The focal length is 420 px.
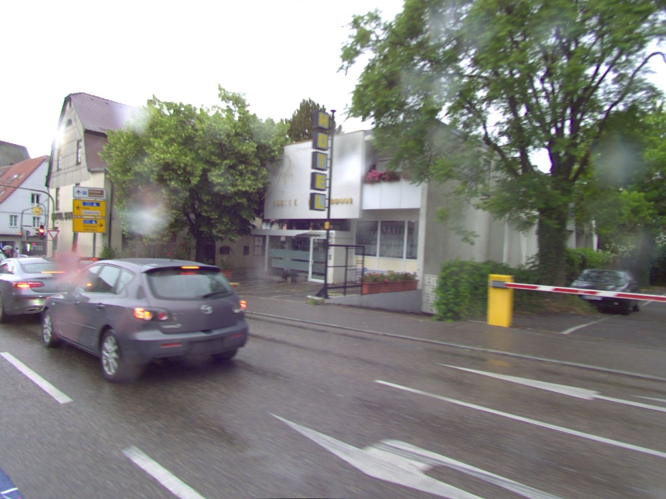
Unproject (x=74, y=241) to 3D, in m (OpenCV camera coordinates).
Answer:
(-18.42, -0.56, 28.40)

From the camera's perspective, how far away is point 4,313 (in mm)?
8530

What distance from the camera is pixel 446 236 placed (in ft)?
59.9

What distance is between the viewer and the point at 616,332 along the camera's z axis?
7.78 meters

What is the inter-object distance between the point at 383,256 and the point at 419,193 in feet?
12.8

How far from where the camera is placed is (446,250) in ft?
60.0

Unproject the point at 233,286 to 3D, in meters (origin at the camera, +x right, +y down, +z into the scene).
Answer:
(-1.33, 0.49, 5.47)

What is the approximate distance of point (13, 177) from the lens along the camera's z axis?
159 ft

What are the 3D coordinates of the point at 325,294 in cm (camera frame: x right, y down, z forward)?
(-30, 165, 1568)

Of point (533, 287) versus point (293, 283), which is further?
point (293, 283)

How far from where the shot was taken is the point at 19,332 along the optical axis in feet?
24.7

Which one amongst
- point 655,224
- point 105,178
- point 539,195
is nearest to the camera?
point 539,195

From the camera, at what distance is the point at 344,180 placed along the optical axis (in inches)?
781

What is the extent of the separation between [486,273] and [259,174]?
1357 cm

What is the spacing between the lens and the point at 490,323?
9342 mm

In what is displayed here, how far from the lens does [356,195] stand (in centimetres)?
1926

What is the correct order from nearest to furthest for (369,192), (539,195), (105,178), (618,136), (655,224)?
1. (539,195)
2. (618,136)
3. (369,192)
4. (105,178)
5. (655,224)

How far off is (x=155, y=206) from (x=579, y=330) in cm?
1811

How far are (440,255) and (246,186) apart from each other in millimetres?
9352

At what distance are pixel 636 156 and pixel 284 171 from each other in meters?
15.2

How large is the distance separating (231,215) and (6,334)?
48.5 ft

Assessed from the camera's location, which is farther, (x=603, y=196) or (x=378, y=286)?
(x=603, y=196)
